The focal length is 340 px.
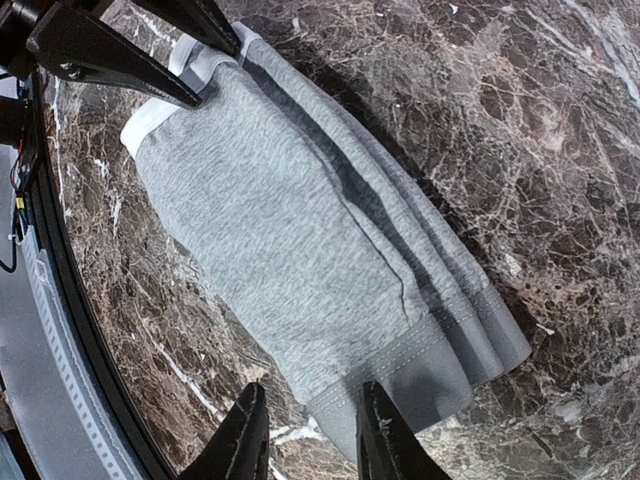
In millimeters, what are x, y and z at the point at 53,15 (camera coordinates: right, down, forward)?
(-91, -79, 79)

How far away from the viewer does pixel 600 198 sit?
0.322 ft

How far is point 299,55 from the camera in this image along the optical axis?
0.156 m

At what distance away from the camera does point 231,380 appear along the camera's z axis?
17.4 centimetres

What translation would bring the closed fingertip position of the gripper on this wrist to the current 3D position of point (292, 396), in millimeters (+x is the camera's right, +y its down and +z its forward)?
(-9, 25, 64)

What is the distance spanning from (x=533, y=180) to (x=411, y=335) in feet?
0.249

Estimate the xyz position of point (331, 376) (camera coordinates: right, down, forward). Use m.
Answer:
(0.007, 0.049, 0.116)

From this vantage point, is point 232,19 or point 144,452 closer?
point 232,19

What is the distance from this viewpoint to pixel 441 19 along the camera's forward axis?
0.407 ft

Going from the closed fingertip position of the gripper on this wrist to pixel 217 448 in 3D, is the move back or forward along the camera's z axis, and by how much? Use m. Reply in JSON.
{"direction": "back", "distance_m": 0.031}

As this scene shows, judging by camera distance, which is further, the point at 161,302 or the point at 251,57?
the point at 161,302

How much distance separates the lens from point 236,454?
62 millimetres

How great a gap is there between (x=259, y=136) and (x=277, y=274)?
0.177ft

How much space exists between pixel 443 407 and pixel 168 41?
10.47 inches

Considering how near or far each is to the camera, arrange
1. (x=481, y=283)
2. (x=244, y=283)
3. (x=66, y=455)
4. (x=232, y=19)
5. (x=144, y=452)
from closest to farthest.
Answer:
(x=481, y=283) → (x=244, y=283) → (x=232, y=19) → (x=144, y=452) → (x=66, y=455)

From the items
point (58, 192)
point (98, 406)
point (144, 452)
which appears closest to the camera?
point (144, 452)

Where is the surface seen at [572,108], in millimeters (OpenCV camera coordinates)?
(104, -52, 102)

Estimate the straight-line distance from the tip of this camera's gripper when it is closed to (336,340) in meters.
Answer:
0.030

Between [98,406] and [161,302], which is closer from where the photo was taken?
[161,302]

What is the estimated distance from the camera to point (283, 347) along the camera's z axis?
12.9 centimetres

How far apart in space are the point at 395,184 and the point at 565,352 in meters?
0.096

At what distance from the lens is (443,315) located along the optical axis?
10.3 cm

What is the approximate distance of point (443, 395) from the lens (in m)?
0.091

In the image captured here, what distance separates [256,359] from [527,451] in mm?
138

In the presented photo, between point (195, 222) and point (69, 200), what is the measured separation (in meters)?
0.216

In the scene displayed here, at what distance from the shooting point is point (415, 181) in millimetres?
132

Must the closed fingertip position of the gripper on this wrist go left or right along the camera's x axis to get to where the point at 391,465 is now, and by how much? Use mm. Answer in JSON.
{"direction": "right", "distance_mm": 16}
